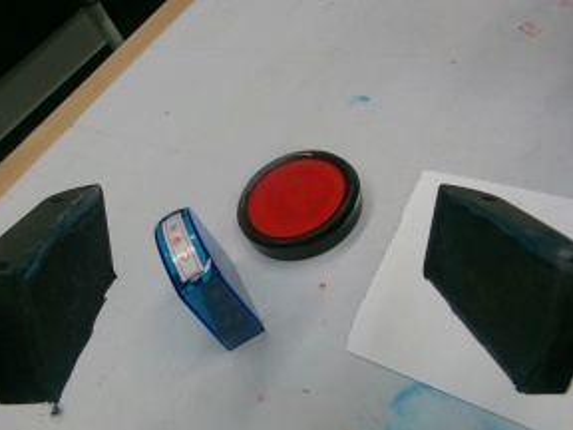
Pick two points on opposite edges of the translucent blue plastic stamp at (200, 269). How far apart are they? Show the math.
Physical size ≈ 7.0 cm
Edges: (172, 213), (238, 345)
Size in the image = √((238 - 172)² + (345 - 213)²) = 148 px
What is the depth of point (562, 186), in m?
0.197
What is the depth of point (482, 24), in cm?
28.1
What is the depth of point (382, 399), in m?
0.174
